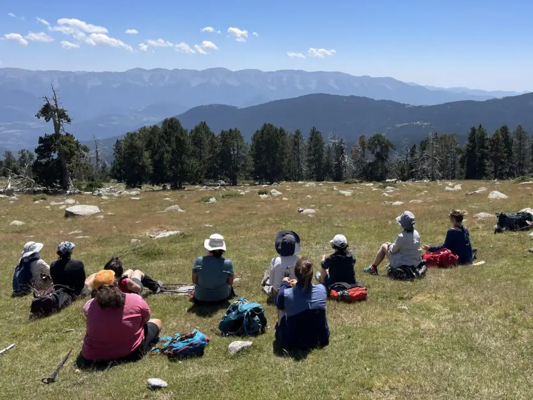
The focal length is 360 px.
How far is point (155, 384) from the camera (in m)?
6.344
